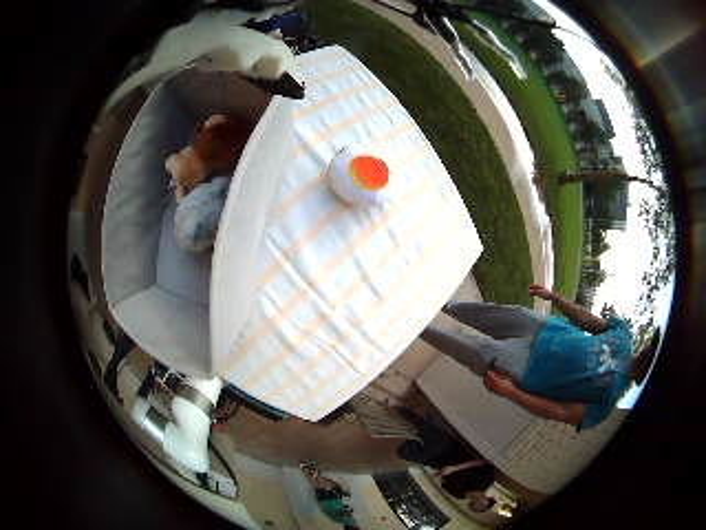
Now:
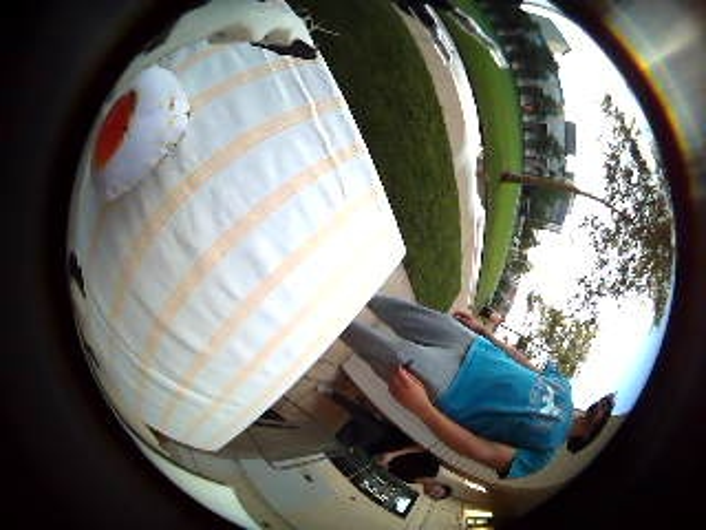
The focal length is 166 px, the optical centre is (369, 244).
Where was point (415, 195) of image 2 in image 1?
[480, 213]
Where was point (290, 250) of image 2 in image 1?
[431, 241]
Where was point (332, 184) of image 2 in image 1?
[445, 210]
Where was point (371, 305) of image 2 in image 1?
[452, 312]
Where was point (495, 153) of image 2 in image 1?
[546, 155]
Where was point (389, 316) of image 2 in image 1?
[468, 320]
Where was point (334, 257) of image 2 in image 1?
[448, 246]
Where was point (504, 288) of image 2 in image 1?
[580, 304]
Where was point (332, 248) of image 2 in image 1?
[447, 241]
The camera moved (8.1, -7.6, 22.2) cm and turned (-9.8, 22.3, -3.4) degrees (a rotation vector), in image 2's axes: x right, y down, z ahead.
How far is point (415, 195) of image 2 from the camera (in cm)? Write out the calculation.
Same point in image 1: (480, 213)
Lens distortion: too large to triangulate
Depth ≈ 153.7 cm
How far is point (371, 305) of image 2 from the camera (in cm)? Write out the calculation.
Same point in image 1: (452, 312)
Lens distortion: too large to triangulate
Depth ≈ 91.0 cm
